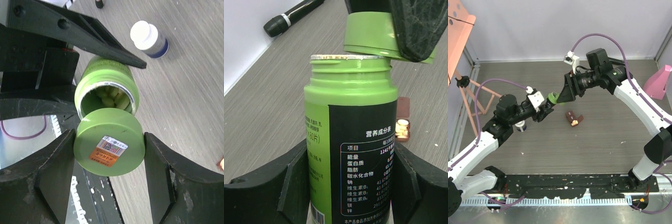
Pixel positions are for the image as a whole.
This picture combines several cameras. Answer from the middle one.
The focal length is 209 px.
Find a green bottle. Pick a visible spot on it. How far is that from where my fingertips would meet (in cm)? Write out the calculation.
Where the fingertips would meet: pixel (349, 142), depth ≈ 14.9 cm
Green bottle: pixel (352, 120), depth ≈ 9.0 cm
Ahead = object depth - fingertip depth = 9.0 - 14.9 = -5.9 cm
Right of the fingertips ≈ 0.2 cm
Down from the fingertips ≈ -1.6 cm
Distance = √(ahead² + right² + down²) = √((-5.9)² + 0.2² + (-1.6)²) = 6.1 cm
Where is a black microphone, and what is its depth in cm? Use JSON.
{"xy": [293, 17], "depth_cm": 60.4}
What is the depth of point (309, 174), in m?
0.112
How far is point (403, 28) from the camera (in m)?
0.083
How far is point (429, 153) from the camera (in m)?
0.359
